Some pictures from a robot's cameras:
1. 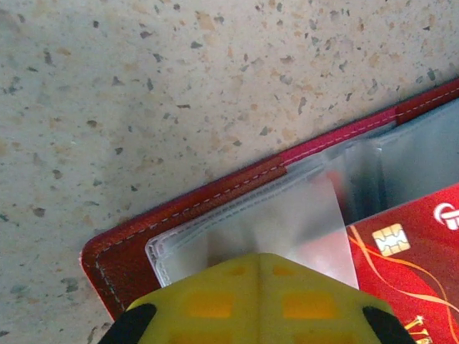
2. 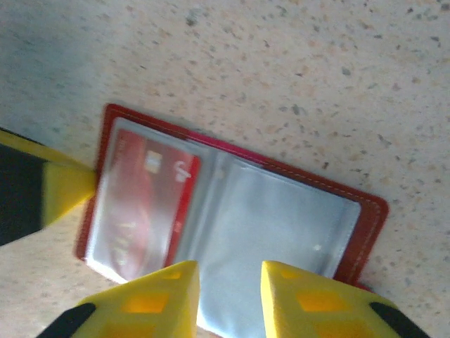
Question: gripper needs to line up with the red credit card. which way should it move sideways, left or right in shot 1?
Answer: right

